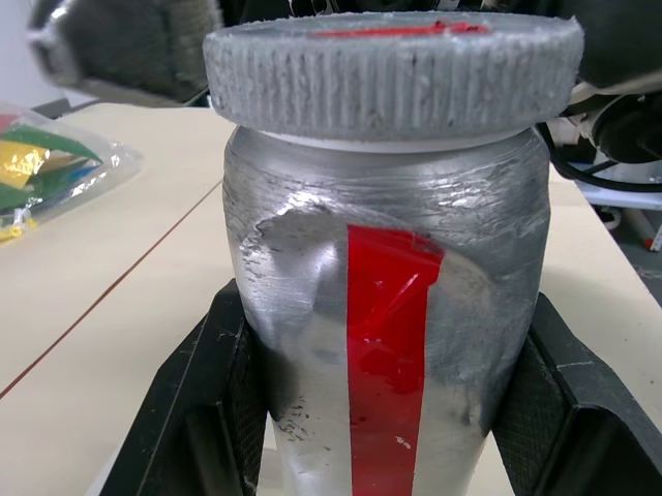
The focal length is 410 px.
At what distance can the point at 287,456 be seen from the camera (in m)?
0.082

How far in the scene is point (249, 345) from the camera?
0.070m

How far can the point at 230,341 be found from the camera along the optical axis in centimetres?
6.6

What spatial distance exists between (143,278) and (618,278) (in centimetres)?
33.1

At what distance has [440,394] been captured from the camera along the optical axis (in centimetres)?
6.3

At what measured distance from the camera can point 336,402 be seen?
65 mm

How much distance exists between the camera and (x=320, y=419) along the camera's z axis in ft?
0.225

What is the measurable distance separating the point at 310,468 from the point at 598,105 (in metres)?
0.257

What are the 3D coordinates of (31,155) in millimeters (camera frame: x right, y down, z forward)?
(-255, -81, 347)

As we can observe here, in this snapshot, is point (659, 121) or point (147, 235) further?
point (147, 235)

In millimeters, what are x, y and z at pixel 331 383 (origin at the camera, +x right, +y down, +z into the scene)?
(0, 21, 64)

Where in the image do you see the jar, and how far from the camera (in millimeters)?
(383,309), 57 millimeters

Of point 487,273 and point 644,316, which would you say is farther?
point 644,316

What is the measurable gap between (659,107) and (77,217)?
431 millimetres

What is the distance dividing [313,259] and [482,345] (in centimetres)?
2.8

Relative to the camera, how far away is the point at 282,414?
0.074 metres

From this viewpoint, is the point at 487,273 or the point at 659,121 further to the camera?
the point at 659,121

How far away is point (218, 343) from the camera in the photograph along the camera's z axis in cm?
6.6
